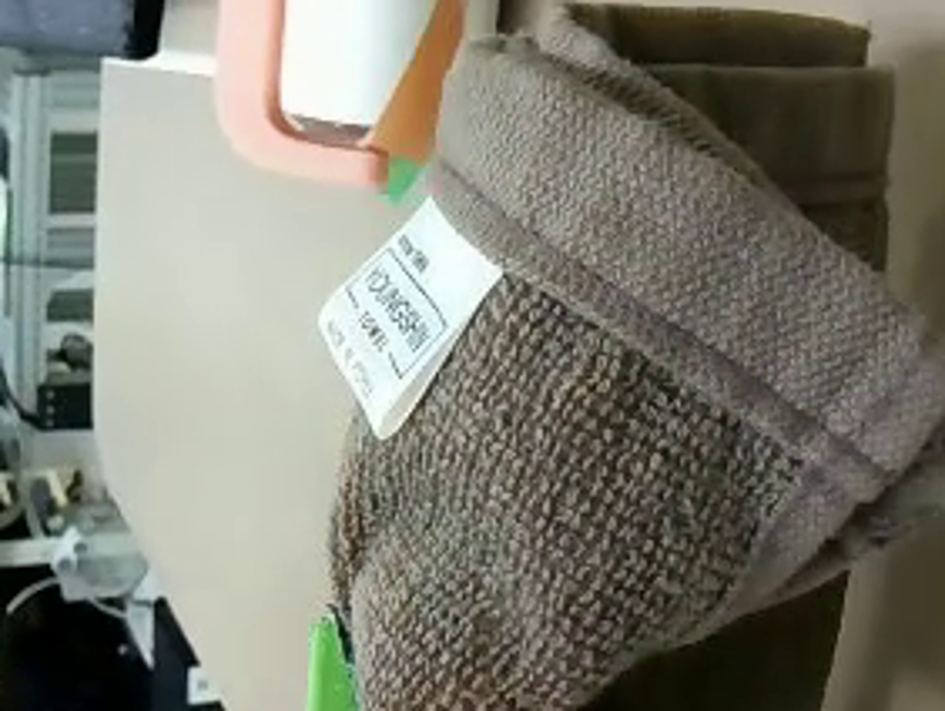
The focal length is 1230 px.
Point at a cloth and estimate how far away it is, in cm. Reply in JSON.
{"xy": [691, 410], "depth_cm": 11.2}
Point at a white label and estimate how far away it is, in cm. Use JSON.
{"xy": [397, 320], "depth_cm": 12.7}
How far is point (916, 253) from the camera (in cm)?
19.7
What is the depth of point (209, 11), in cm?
33.8
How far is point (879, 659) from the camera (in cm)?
20.8
